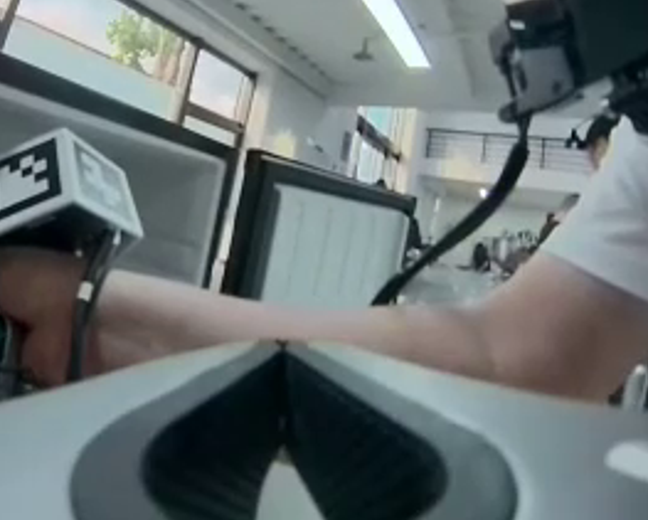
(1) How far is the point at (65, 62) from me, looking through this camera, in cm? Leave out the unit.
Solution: 209.3
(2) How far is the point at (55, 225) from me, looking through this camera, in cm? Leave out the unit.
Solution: 17.2
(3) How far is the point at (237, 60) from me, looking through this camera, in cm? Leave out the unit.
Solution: 352.8
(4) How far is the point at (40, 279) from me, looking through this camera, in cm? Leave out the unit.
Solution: 17.1
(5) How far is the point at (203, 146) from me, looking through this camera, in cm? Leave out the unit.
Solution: 37.1
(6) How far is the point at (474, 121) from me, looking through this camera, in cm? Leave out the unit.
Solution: 396.6
